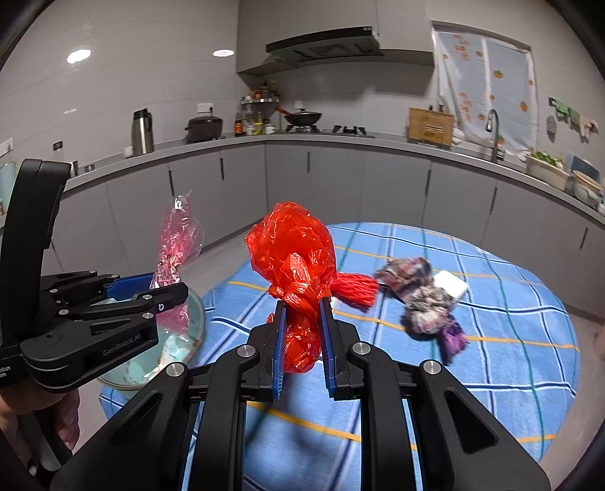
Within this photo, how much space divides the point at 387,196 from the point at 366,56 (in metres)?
1.253

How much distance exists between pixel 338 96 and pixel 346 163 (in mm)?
849

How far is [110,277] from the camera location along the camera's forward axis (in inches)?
5.60

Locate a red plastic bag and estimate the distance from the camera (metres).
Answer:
(295, 257), 0.130 metres

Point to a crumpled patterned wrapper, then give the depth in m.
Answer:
(424, 298), 0.271 m

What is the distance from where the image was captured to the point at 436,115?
129.1 cm

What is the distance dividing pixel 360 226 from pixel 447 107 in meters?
1.616

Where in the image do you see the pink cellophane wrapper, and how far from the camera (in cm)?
[178, 242], 19.4 cm

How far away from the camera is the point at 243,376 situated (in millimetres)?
68

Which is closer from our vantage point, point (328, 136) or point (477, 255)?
point (477, 255)

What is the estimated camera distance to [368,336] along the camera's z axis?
0.848 feet

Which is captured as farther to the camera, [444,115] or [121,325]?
[444,115]

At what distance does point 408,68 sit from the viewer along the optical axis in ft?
4.263

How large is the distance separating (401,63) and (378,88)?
1.070 ft

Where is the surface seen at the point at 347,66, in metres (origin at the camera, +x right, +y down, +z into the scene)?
(0.422, -1.589, 1.559)

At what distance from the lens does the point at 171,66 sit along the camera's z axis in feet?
4.059

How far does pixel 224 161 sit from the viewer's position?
1.461 meters

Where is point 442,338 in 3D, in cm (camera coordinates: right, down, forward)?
(17.4, 11.0, 22.9)

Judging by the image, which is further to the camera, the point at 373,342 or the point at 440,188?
the point at 440,188

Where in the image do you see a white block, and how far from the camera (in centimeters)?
(450, 285), 29.8 centimeters

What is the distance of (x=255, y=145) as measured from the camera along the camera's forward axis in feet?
5.407
